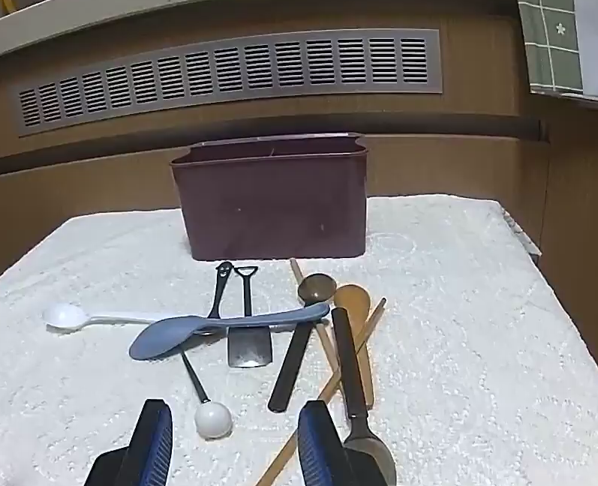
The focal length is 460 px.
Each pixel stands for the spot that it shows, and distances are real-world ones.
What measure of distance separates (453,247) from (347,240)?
110 millimetres

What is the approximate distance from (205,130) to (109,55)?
16.5 cm

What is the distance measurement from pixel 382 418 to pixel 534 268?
238 millimetres

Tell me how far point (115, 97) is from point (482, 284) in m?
0.486

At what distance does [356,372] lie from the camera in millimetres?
281

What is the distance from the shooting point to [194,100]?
1.804ft

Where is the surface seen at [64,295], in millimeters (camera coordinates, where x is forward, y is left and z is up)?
(411, 229, -48)

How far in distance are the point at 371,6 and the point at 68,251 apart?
1.516ft

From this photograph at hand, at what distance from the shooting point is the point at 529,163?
1.771 ft

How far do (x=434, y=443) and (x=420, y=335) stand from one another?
0.103m

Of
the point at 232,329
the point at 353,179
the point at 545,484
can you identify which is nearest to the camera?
the point at 545,484

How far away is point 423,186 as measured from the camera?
56.9 cm

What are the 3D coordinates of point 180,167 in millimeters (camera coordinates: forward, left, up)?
(420, 109, 72)

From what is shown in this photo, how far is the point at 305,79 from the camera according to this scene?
0.529 m

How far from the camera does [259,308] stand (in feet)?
1.224

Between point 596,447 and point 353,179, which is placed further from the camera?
point 353,179

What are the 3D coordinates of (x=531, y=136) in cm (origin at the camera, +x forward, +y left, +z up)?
(53.3, -30.2, 14.2)

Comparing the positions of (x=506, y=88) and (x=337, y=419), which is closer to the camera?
(x=337, y=419)

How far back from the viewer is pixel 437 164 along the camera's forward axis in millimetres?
557

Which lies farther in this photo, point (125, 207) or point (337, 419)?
point (125, 207)

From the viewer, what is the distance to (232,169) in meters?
0.417

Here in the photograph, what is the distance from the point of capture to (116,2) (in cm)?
47.9

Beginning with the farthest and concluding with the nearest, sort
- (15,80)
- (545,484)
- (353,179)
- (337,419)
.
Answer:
(15,80), (353,179), (337,419), (545,484)
